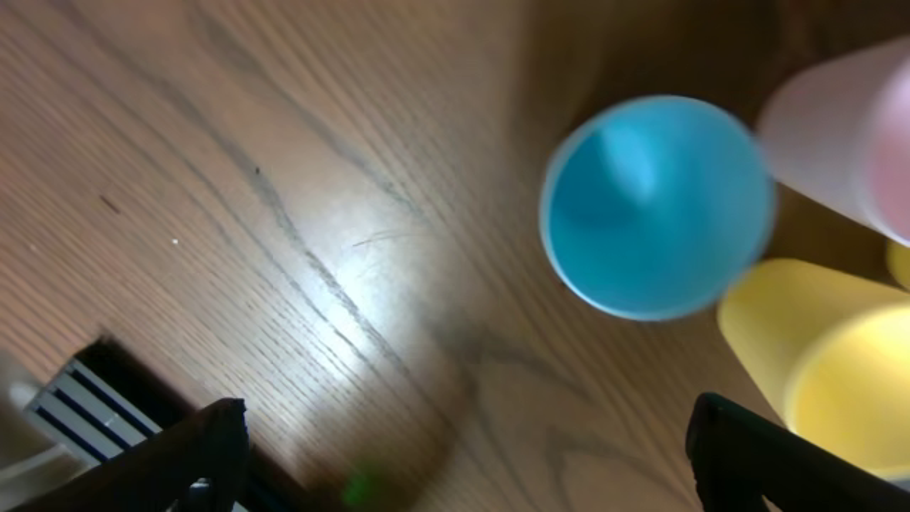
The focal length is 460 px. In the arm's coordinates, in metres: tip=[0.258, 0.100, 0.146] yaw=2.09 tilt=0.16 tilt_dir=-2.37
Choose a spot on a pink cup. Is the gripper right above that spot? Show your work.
Pink cup: at (835, 115)
Where the gripper would land: (469, 231)
Gap right in the picture ≈ 0.129 m
Gap up in the picture ≈ 0.062 m
Picture right, in the arm's axes = (cos(yaw), sin(yaw)) = (cos(2.09), sin(2.09)) = (-0.496, 0.868)
Picture up, in the arm's axes = (-sin(yaw), cos(yaw)) = (-0.868, -0.496)
Move = gap right × picture right + gap up × picture up = 0.129 × (-0.496, 0.868) + 0.062 × (-0.868, -0.496) = (-0.118, 0.081) m
New position = tip + move = (0.258, 0.100) + (-0.118, 0.081) = (0.140, 0.181) m
Length of the move = √((-0.118)² + 0.081²) = 0.143 m
Lined up (within 0.02 m)? 0.143 ≥ 0.02, so no
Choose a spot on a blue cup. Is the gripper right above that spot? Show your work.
Blue cup: at (659, 198)
Where the gripper would land: (469, 231)
Gap right in the picture ≈ 0.094 m
Gap up in the picture ≈ 0.021 m
Picture right, in the arm's axes = (cos(yaw), sin(yaw)) = (cos(2.09), sin(2.09)) = (-0.496, 0.868)
Picture up, in the arm's axes = (-sin(yaw), cos(yaw)) = (-0.868, -0.496)
Move = gap right × picture right + gap up × picture up = 0.094 × (-0.496, 0.868) + 0.021 × (-0.868, -0.496) = (-0.065, 0.071) m
New position = tip + move = (0.258, 0.100) + (-0.065, 0.071) = (0.193, 0.171) m
Length of the move = √((-0.065)² + 0.071²) = 0.096 m
Lined up (within 0.02 m)? 0.096 ≥ 0.02, so no
